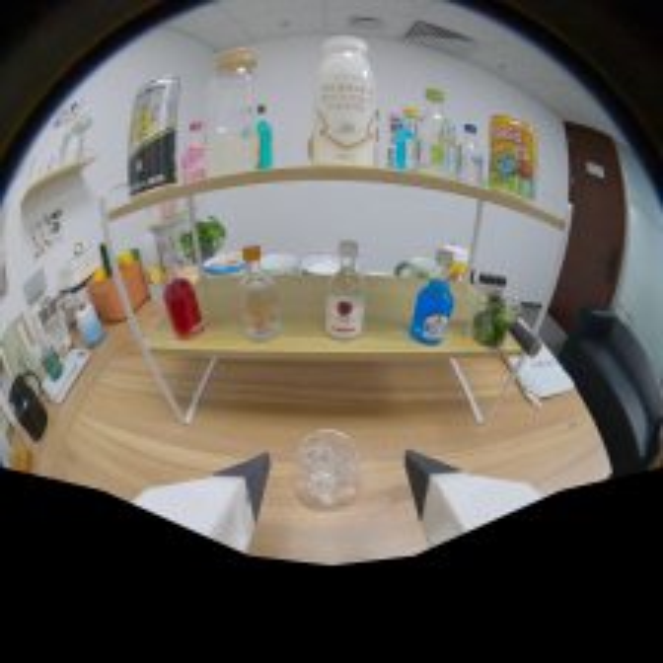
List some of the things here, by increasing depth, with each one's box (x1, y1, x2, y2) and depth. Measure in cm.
1. clear glass bottle: [417, 89, 447, 175], 15.5 cm
2. clear glass bottle: [459, 124, 482, 186], 23.0 cm
3. clear glass bottle: [258, 104, 272, 169], 23.3 cm
4. clear glass bottle: [240, 246, 281, 340], 23.6 cm
5. red liquid bottle: [160, 237, 204, 340], 23.9 cm
6. blue bottle: [411, 249, 456, 346], 24.1 cm
7. clear glass bottle: [326, 240, 364, 340], 24.3 cm
8. clear glass bottle: [181, 121, 207, 184], 24.5 cm
9. clear glass cup: [293, 429, 361, 509], 27.4 cm
10. wooden two-tier shelf: [101, 166, 571, 423], 34.1 cm

